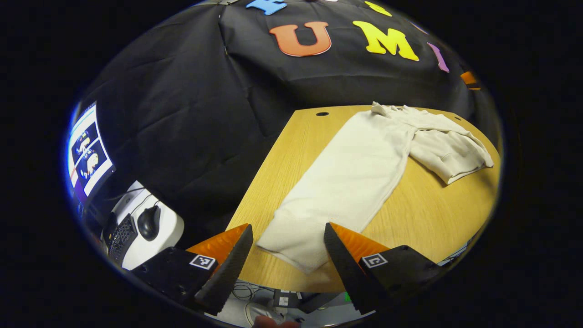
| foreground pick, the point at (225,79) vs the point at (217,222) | The point at (225,79). |
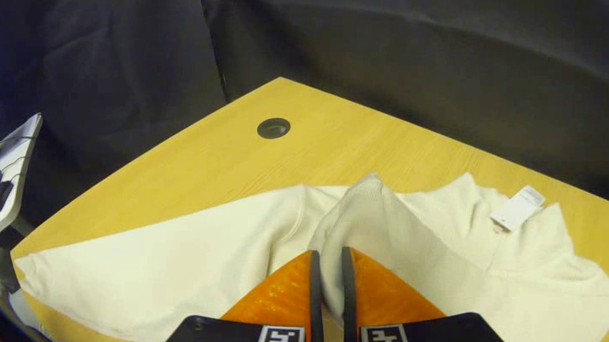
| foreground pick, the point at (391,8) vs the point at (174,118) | The point at (391,8). |
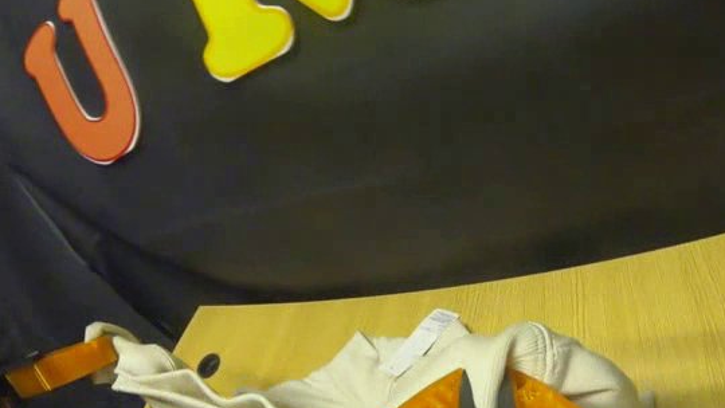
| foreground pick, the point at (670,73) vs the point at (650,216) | The point at (670,73). |
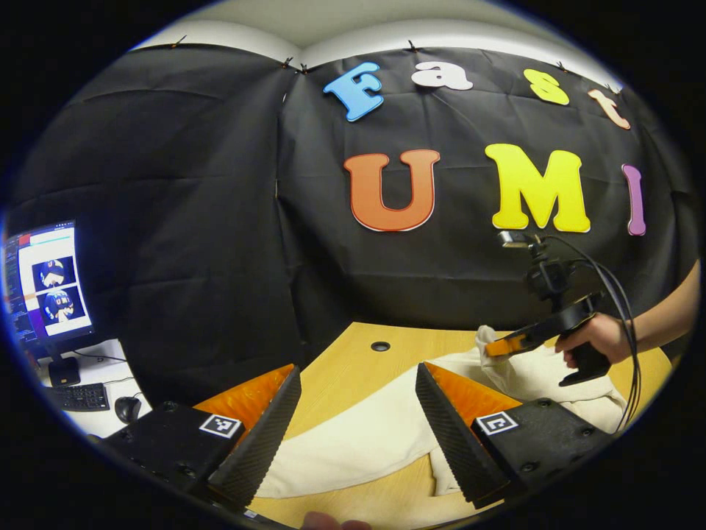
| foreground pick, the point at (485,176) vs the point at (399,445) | The point at (399,445). |
